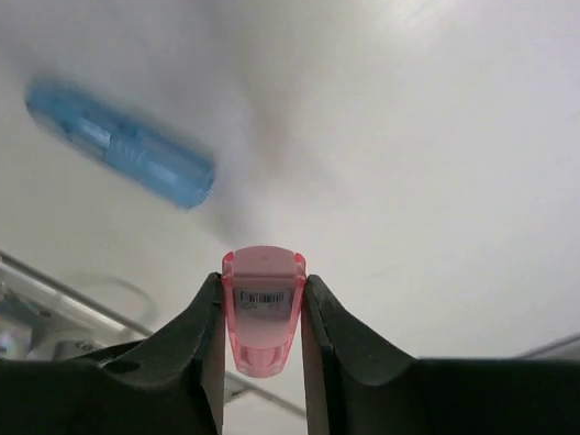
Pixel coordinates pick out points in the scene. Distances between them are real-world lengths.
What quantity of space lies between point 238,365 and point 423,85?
5.19 inches

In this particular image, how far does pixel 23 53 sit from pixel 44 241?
0.355 ft

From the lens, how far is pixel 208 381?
0.083 meters

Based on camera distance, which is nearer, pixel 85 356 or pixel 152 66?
pixel 152 66

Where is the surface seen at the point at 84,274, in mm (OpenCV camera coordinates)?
(-123, 34, 252)

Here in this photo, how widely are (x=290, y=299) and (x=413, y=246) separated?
131 mm

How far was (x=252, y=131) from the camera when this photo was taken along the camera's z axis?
0.191 metres

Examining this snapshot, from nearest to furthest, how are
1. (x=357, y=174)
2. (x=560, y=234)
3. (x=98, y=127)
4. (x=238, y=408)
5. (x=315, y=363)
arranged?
1. (x=315, y=363)
2. (x=98, y=127)
3. (x=357, y=174)
4. (x=560, y=234)
5. (x=238, y=408)

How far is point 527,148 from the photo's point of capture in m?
0.201

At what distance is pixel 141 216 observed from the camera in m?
0.223

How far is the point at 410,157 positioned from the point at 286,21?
8.5cm

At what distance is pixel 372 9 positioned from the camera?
0.520 ft

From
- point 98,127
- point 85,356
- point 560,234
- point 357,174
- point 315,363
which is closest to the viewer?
point 315,363

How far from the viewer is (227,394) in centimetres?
34.8

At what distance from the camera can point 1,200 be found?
0.213 m

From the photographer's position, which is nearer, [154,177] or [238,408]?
[154,177]

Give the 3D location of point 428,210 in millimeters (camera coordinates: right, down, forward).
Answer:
(71, -4, 225)

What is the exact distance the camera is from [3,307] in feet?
0.806

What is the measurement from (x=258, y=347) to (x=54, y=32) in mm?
139

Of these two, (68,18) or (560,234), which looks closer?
(68,18)

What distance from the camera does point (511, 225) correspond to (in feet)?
0.768

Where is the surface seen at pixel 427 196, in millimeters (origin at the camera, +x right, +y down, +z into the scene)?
(69, -11, 219)

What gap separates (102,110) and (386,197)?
13.7 centimetres
